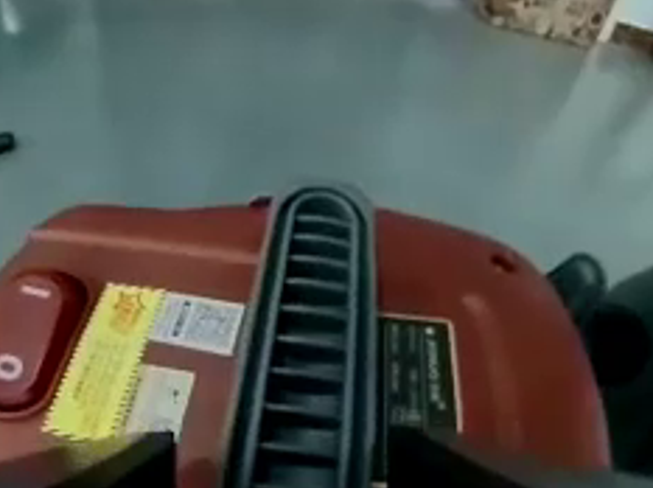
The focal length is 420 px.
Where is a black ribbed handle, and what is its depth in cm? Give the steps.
Pixel: (287, 371)
Endpoints: (231, 412), (376, 430)
Span in the image = sqrt((376 - 231)**2 + (430 - 412)**2) = 146 px
True span ~ 3.2 cm
Depth = focal length * true span / span in the image = 420 * 3.2 / 146 = 9.2 cm
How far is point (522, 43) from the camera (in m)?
1.560
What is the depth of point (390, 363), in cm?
13.9
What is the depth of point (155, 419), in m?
0.125
